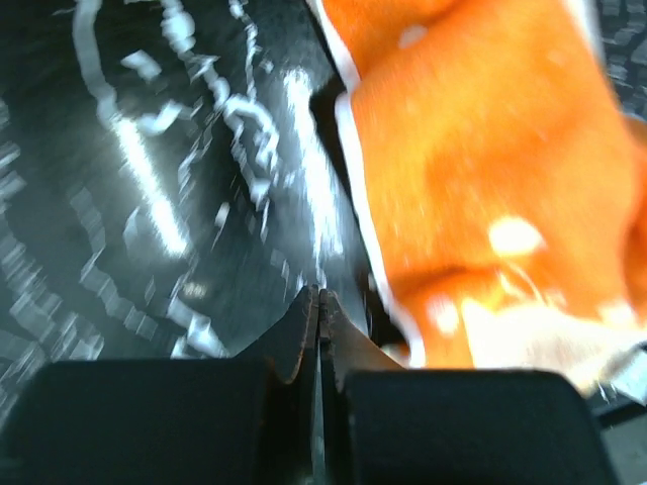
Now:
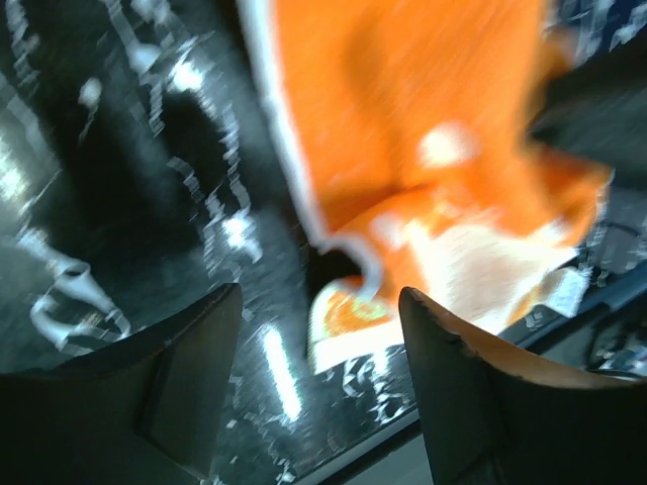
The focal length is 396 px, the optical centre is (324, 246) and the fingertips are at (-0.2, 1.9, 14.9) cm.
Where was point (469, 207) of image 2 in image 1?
[529, 290]
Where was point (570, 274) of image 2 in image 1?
[643, 357]
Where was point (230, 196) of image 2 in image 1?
[314, 278]
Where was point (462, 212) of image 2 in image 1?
[522, 294]
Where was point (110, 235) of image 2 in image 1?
[226, 301]
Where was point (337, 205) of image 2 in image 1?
[403, 282]
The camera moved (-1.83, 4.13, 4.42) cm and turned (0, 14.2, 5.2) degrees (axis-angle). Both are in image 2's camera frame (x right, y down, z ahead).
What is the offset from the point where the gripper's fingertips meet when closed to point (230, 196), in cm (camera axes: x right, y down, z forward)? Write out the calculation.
In image 1: (314, 278)
Lens distortion: small
Corrected for the turn = (314, 278) rotated by (0, -14.2, -5.2) degrees = (216, 285)
Shift in y = 285 - 196 = 89 px
Pixels from centre = 285 - 246 = 39 px
Depth = (focal length * move down - pixels from centre * move ahead) / shift = (396 * 4.13 - 39 * 4.42) / 89 = (1635.48 - 172.38) / 89 = 1463.1 / 89 = 16.4 cm
Right of the camera = (x - centre x) * depth / focal length = (230 - 324) * 16.4 / 396 = -3.9 cm
Down from the camera = (y - centre y) * depth / focal length = (196 - 246) * 16.4 / 396 = -2.1 cm
Offset = (right, down, depth) - fingertips = (-3.9, -2.1, 16.4) - (-0.2, 1.9, 14.9) = (-3.7, -4.0, 1.5) cm
If I closed now, would that point be between the fingertips? no
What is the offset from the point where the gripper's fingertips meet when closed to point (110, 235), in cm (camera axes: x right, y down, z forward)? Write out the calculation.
In image 1: (226, 301)
Lens distortion: small
Corrected for the turn = (226, 301) rotated by (0, -14.2, -5.2) degrees = (119, 321)
Shift in y = 321 - 235 = 86 px
Pixels from centre = 321 - 246 = 75 px
Depth = (focal length * move down - pixels from centre * move ahead) / shift = (396 * 4.13 - 75 * 4.42) / 86 = (1635.48 - 331.5) / 86 = 1303.98 / 86 = 15.2 cm
Right of the camera = (x - centre x) * depth / focal length = (110 - 324) * 15.2 / 396 = -8.2 cm
Down from the camera = (y - centre y) * depth / focal length = (235 - 246) * 15.2 / 396 = -0.4 cm
Offset = (right, down, depth) - fingertips = (-8.2, -0.4, 15.2) - (-0.2, 1.9, 14.9) = (-8.0, -2.3, 0.3) cm
If I closed now, would that point be between the fingertips? no
